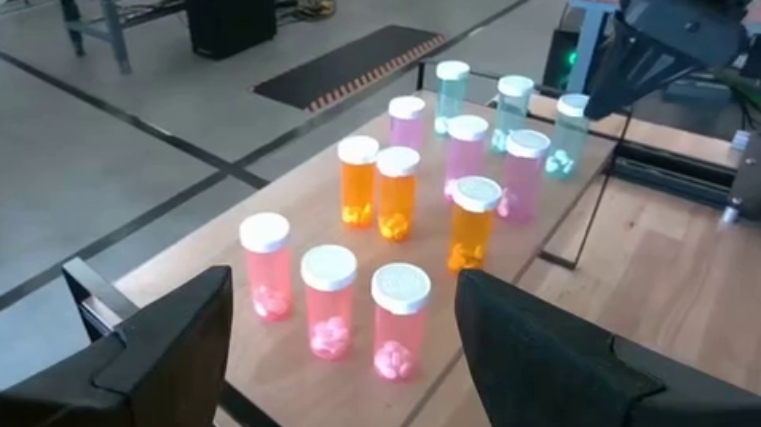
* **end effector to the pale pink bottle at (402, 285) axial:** 4 inches
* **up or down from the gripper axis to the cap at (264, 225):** Down
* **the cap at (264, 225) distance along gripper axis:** 6 inches
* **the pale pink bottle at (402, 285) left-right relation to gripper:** Right
